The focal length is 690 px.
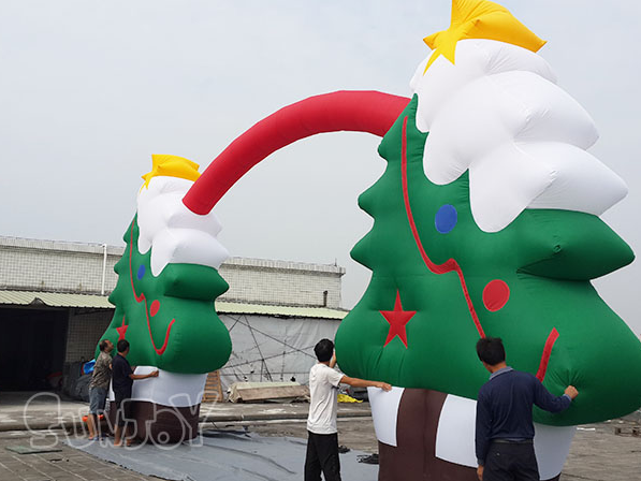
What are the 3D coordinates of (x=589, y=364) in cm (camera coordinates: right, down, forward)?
(166, 76, 426)

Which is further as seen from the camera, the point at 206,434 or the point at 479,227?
the point at 206,434

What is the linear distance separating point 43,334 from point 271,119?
17.2 metres

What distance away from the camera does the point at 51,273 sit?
19213 mm

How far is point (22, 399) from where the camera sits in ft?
56.5

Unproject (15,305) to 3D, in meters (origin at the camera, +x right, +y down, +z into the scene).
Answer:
(-7.01, 1.49, 15.92)

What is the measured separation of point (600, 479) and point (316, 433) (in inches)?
169

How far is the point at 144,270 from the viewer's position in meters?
10.0

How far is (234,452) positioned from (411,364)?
412 cm

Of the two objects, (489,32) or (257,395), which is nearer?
(489,32)

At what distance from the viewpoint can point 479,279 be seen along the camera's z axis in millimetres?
5017

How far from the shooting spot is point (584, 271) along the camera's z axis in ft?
15.3

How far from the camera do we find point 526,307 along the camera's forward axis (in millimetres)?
4626

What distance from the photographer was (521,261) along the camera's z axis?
4.73 m

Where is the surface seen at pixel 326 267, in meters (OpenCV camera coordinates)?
(0.23, 0.96, 24.19)

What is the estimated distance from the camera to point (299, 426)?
12734 mm

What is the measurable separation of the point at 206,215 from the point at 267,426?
4673 mm

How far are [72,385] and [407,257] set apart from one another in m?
14.5

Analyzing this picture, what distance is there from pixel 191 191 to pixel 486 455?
253 inches

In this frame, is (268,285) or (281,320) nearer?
(281,320)

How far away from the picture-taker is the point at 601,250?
181 inches

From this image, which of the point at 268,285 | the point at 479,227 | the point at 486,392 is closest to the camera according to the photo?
the point at 486,392

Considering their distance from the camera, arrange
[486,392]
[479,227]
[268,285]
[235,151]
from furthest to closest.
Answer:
[268,285] > [235,151] > [479,227] > [486,392]
